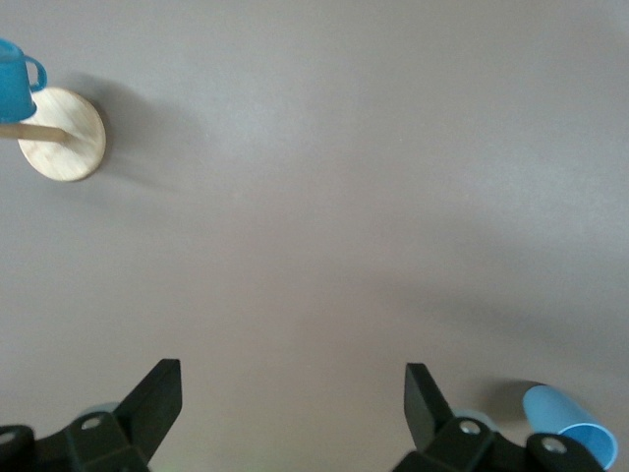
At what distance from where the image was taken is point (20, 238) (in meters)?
0.58

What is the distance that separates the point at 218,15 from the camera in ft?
1.65

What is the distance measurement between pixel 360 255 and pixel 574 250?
292mm

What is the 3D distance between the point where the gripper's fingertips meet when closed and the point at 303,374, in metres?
0.44

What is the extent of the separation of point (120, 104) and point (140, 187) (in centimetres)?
11.8

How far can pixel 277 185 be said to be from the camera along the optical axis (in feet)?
1.76

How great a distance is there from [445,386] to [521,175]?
321 millimetres

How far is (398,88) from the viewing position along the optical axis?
1.643 ft

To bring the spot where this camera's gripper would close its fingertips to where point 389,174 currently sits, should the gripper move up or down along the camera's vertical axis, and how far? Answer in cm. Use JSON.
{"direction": "up", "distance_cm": 15.2}

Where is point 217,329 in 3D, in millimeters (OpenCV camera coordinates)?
(-152, 137, 581)

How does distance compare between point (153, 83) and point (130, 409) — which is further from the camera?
point (153, 83)

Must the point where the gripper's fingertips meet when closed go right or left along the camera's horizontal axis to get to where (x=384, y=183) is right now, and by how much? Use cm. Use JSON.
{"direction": "right", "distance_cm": 10.2}

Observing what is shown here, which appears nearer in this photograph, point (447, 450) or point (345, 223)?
point (447, 450)

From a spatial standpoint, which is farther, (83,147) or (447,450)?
(83,147)

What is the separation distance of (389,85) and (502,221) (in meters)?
0.24

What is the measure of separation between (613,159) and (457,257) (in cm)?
23.4

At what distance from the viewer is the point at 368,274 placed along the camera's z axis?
546mm

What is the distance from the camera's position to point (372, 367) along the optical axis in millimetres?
569

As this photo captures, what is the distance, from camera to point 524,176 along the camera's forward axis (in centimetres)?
50.6

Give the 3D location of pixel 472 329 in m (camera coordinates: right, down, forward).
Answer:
(0.223, 0.129, 0.547)

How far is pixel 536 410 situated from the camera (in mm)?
514

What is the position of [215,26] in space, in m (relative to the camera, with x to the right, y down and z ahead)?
(-0.137, -0.287, 0.507)

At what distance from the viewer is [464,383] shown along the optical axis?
56.2cm

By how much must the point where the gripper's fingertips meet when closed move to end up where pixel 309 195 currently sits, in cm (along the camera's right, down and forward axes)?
(-0.2, -12.5, 37.0)

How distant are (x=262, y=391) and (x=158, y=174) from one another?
364 mm
